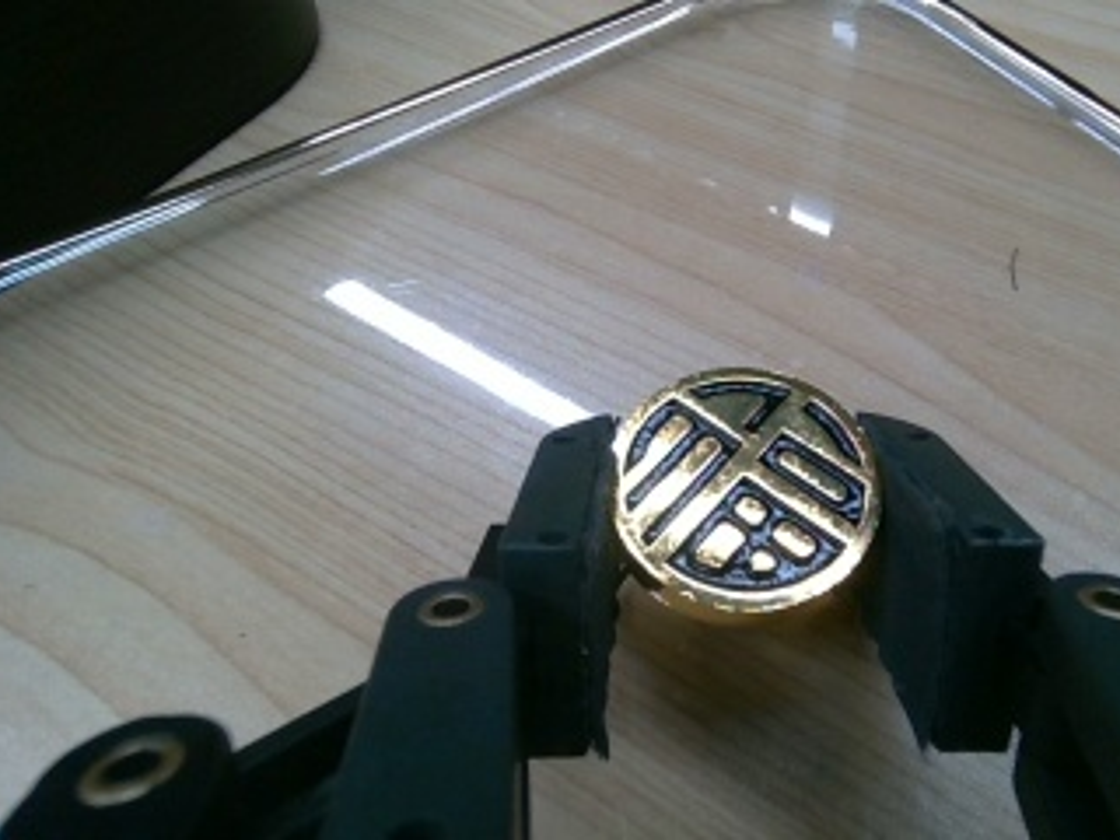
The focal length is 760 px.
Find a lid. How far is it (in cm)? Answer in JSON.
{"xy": [1013, 246], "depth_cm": 14.8}
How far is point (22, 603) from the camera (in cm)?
11.6
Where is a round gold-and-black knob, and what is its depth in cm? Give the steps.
Position in the image: (743, 488)
Opposite edges: (617, 491), (876, 491)
Span in the image = 876 - 617 = 259 px
True span ~ 2.6 cm
Depth = focal length * true span / span in the image = 760 * 2.6 / 259 = 7.6 cm
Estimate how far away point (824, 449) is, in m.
0.08
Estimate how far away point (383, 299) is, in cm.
14.7
